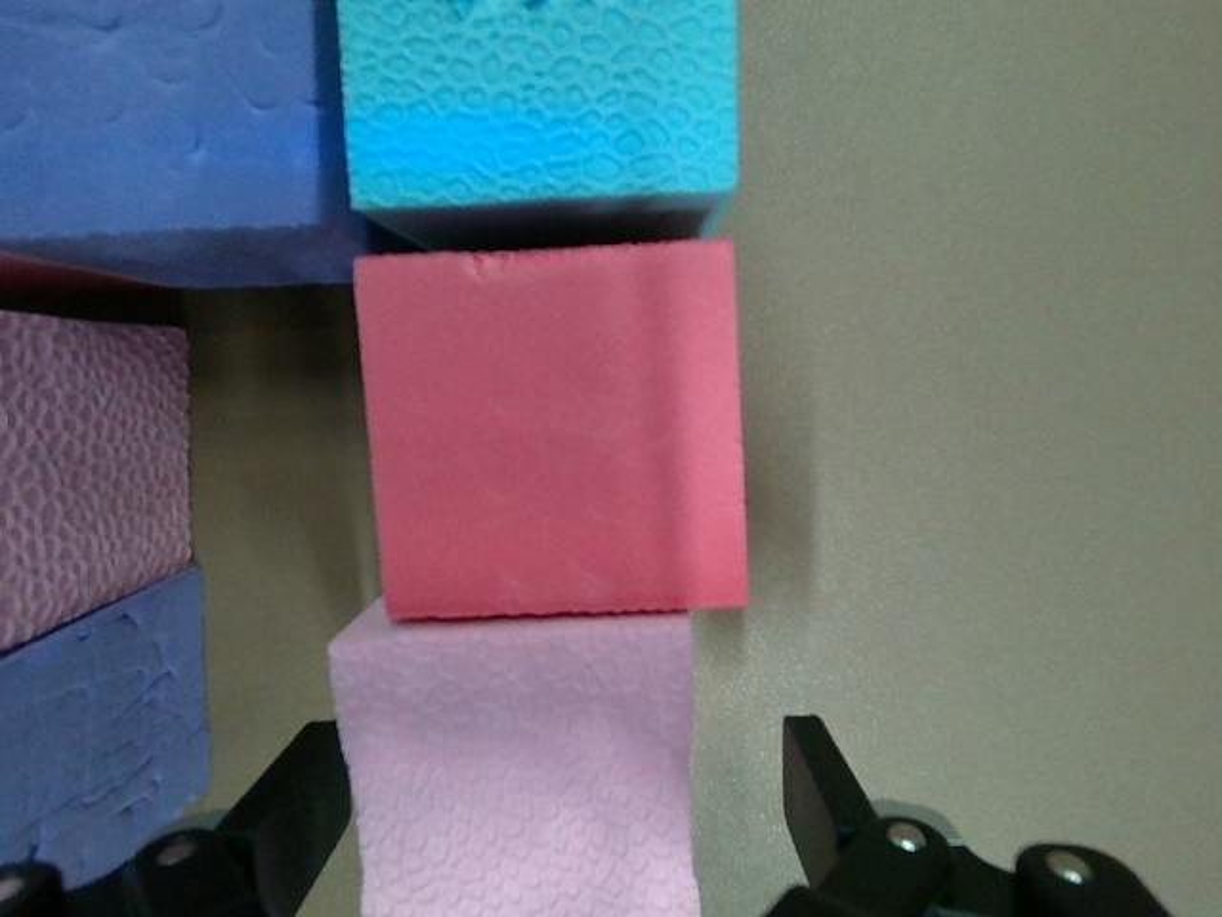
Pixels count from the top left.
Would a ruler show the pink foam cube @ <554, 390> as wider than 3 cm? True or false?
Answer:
True.
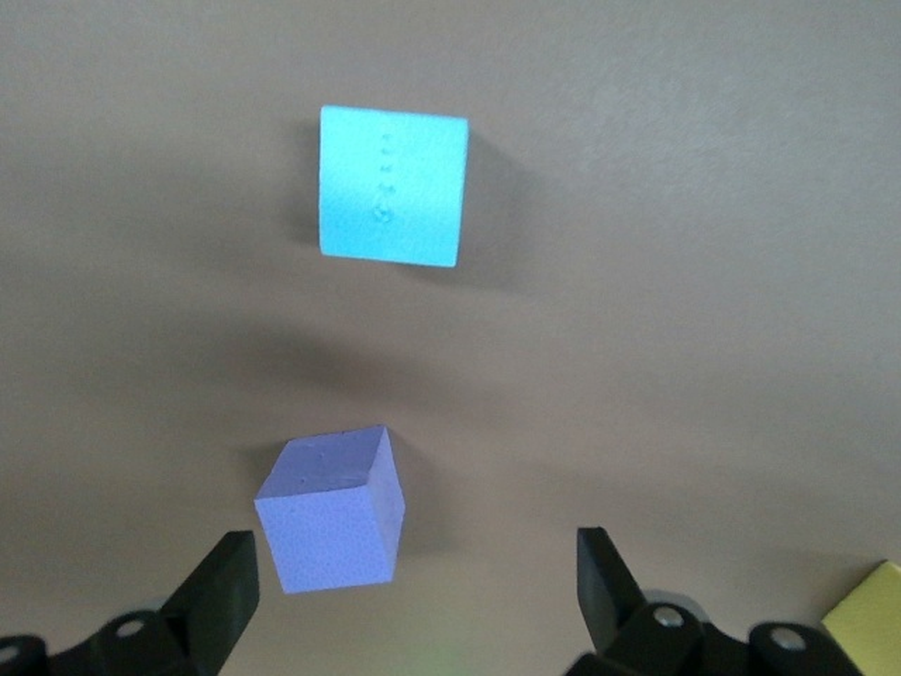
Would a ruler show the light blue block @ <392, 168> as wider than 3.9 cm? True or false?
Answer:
True.
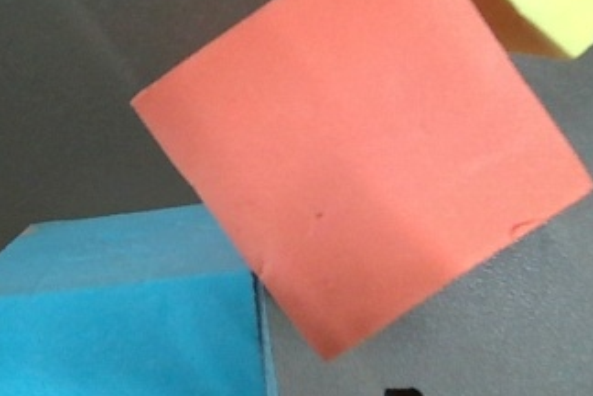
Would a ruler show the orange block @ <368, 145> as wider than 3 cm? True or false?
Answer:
True.
